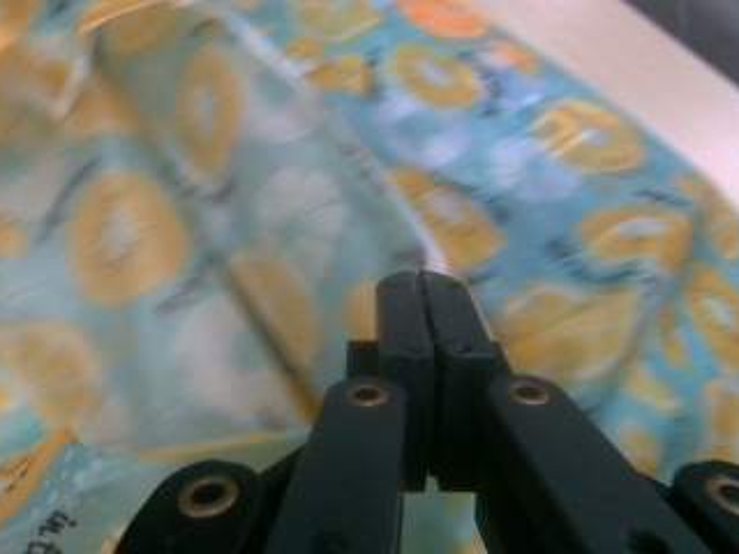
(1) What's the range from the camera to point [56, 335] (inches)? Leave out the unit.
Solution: 6.5
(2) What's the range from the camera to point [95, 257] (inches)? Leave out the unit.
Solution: 7.1
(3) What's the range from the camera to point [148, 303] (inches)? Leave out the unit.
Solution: 6.8
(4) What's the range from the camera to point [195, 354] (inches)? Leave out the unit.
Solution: 6.5
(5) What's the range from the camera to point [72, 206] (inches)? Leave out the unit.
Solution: 7.4
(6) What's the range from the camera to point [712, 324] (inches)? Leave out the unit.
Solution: 8.1
